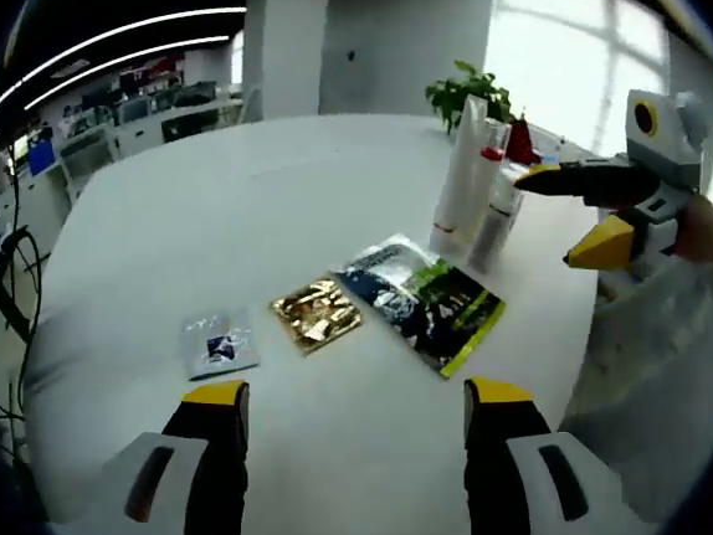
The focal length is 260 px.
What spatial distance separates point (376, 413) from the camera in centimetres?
16.7

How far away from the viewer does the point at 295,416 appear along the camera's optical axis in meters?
0.16

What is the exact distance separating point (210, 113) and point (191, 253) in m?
3.13

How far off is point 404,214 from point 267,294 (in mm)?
238

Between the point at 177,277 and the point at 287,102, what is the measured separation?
2.91 m

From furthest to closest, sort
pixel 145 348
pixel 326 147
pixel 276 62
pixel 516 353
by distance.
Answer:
pixel 276 62, pixel 326 147, pixel 516 353, pixel 145 348

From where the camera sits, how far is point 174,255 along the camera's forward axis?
26.8 centimetres

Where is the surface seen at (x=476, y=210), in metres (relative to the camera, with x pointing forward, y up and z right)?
(0.313, 0.074, 0.156)

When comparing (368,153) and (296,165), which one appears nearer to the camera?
(296,165)

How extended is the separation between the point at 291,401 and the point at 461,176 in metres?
0.26

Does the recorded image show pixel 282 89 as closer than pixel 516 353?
No

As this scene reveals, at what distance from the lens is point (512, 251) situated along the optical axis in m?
0.34

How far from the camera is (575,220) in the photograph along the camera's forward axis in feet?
1.65

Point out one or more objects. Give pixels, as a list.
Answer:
- clear bottle (496, 226)

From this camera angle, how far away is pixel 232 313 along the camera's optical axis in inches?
8.64

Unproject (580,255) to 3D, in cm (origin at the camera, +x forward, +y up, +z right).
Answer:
(11.1, 0.6, 12.9)

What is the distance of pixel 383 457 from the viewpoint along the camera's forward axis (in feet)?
0.46

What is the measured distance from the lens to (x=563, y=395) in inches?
6.70
